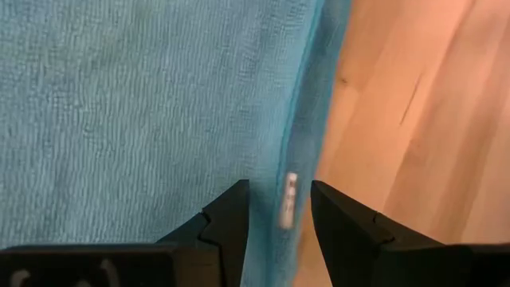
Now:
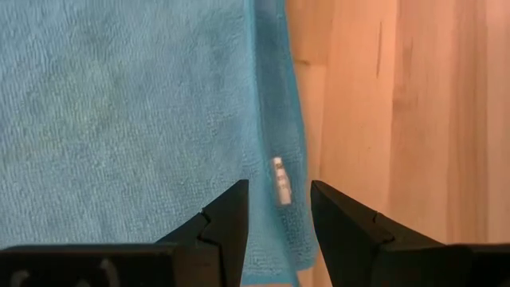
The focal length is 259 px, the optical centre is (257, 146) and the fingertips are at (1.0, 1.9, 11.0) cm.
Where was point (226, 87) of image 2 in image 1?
[260, 74]
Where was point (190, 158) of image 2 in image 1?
[193, 138]
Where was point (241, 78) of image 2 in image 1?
[281, 71]
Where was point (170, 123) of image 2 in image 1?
[184, 91]
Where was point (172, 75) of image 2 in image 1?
[206, 37]
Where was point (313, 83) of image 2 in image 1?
[343, 104]
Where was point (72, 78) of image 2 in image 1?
out of view
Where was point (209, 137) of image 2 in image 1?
[222, 122]
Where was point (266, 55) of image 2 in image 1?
[313, 57]
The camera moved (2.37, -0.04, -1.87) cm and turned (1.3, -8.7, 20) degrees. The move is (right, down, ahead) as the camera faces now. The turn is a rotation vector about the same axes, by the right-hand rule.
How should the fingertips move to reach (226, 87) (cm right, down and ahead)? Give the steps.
Match in image 1: (260, 74)
Lens distortion: small
With the camera's turn undone = (260, 74) rotated by (-1.3, 8.7, -20) degrees = (275, 76)
Parallax in x = 275 - 226 = 49 px
Pixels from centre = 275 - 257 = 18 px
Depth = (focal length × move right - pixels from centre × move ahead) / parallax = (259 × 2.37 - 18 × (-1.87)) / 49 = (613.83 - (-33.66)) / 49 = 647.49 / 49 = 13.2 cm
Right of the camera = (x - centre x) × depth / focal length = (226 - 257) × 13.2 / 259 = -1.6 cm
Down from the camera = (y - centre y) × depth / focal length = (87 - 146) × 13.2 / 259 = -3.0 cm
From the fingertips = (right, down, depth) - fingertips = (-1.6, -3.0, 13.2) - (1.0, 1.9, 11.0) = (-2.6, -4.9, 2.2) cm
If I closed now, would that point be between the fingertips? no
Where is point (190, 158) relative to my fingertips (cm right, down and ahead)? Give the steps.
Match in image 1: (193, 138)
Lens distortion: small
With the camera's turn undone = (193, 138) rotated by (-1.3, 8.7, -20) degrees = (235, 159)
Parallax in x = 235 - 190 = 45 px
Pixels from centre = 235 - 257 = -22 px
Depth = (focal length × move right - pixels from centre × move ahead) / parallax = (259 × 2.37 - (-22) × (-1.87)) / 45 = (613.83 - 41.14) / 45 = 572.69 / 45 = 12.7 cm
Right of the camera = (x - centre x) × depth / focal length = (190 - 257) × 12.7 / 259 = -3.3 cm
Down from the camera = (y - centre y) × depth / focal length = (158 - 146) × 12.7 / 259 = 0.6 cm
From the fingertips = (right, down, depth) - fingertips = (-3.3, 0.6, 12.7) - (1.0, 1.9, 11.0) = (-4.3, -1.3, 1.7) cm
If I closed now, would that point be between the fingertips? no
